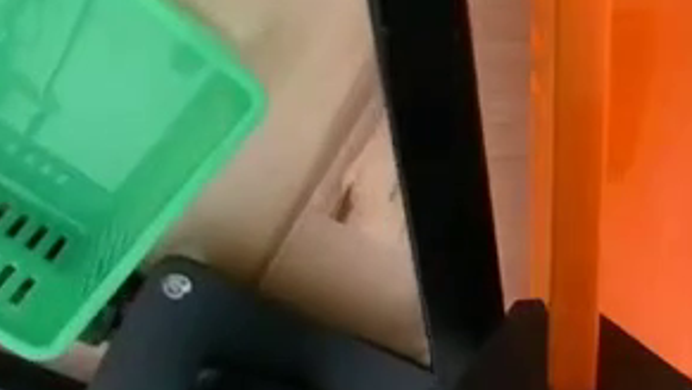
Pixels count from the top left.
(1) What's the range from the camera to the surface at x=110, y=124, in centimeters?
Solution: 28.1
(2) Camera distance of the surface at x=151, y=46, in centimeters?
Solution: 27.1
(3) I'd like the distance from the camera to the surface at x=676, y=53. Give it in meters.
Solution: 0.189
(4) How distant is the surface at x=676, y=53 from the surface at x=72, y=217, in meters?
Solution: 0.213
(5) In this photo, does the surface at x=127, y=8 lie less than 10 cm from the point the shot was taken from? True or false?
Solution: false
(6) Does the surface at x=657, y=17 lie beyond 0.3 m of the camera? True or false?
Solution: false
